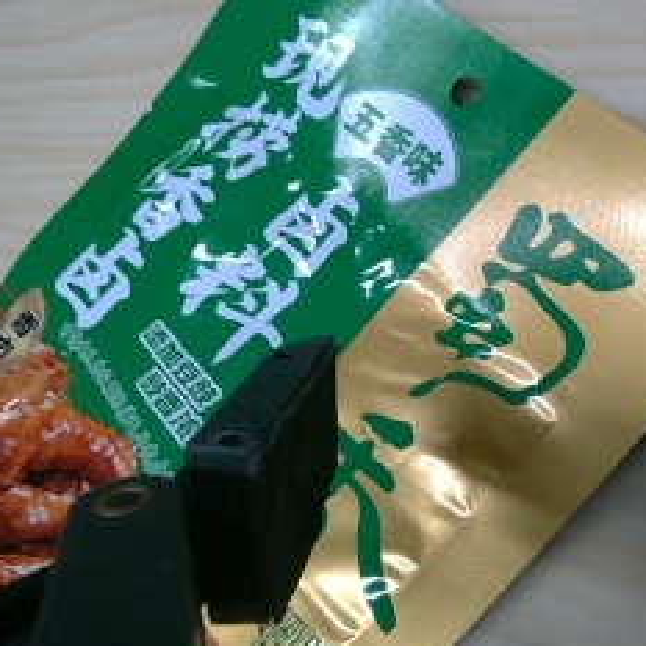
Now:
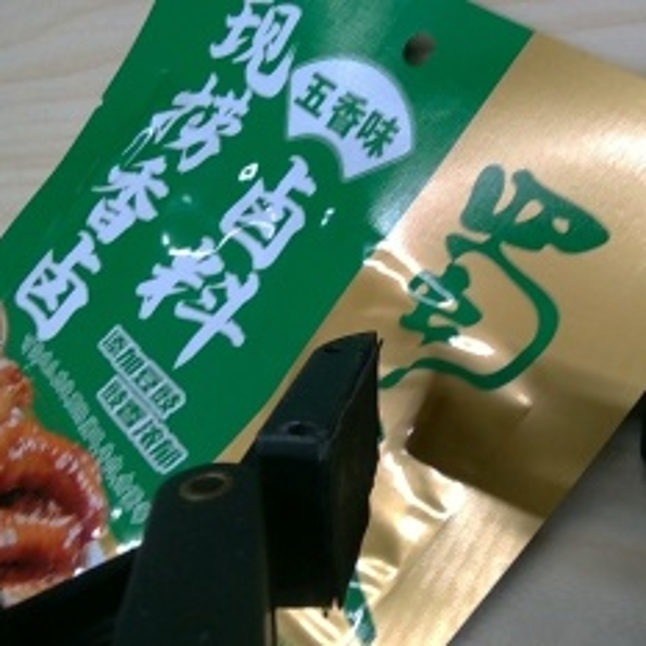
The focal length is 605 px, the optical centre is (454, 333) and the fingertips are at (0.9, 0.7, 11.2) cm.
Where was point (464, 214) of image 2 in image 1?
[502, 246]
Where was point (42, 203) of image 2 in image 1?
[87, 198]
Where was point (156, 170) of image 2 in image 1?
[204, 177]
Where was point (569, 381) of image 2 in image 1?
[593, 400]
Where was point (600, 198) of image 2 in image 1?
[628, 245]
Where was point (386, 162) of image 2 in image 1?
[430, 190]
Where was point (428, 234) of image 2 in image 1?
[466, 260]
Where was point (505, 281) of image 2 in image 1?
[537, 309]
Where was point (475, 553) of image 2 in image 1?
[495, 550]
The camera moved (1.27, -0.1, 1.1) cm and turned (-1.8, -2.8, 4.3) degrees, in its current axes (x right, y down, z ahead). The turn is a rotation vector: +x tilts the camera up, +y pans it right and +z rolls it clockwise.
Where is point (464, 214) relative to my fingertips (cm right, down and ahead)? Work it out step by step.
Match in image 1: (502, 246)
Lens distortion: small
With the camera's turn undone = (502, 246) rotated by (1.8, 2.8, -4.3) degrees = (525, 222)
Shift in x = 525 - 464 = 61 px
Pixels from centre = 525 - 454 = 71 px
Depth = (focal length * move right - pixels from centre * move ahead) / shift = (605 * 1.27 - 71 * 1.1) / 61 = (768.35 - 78.1) / 61 = 690.25 / 61 = 11.3 cm
Right of the camera = (x - centre x) * depth / focal length = (464 - 454) * 11.3 / 605 = 0.2 cm
Down from the camera = (y - centre y) * depth / focal length = (214 - 333) * 11.3 / 605 = -2.2 cm
From the fingertips = (right, down, depth) - fingertips = (0.2, -2.2, 11.3) - (0.9, 0.7, 11.2) = (-0.7, -2.9, 0.1) cm
Between the fingers? no
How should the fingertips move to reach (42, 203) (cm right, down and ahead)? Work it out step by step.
Match in image 1: (87, 198)
Lens distortion: small
With the camera's turn undone = (87, 198) rotated by (1.8, 2.8, -4.3) degrees = (115, 208)
Shift in x = 115 - 42 = 73 px
Pixels from centre = 115 - 454 = -339 px
Depth = (focal length * move right - pixels from centre * move ahead) / shift = (605 * 1.27 - (-339) * 1.1) / 73 = (768.35 - (-372.9)) / 73 = 1141.25 / 73 = 15.6 cm
Right of the camera = (x - centre x) * depth / focal length = (42 - 454) * 15.6 / 605 = -10.6 cm
Down from the camera = (y - centre y) * depth / focal length = (203 - 333) * 15.6 / 605 = -3.4 cm
From the fingertips = (right, down, depth) - fingertips = (-10.6, -3.4, 15.6) - (0.9, 0.7, 11.2) = (-11.5, -4.1, 4.4) cm
Between the fingers? no
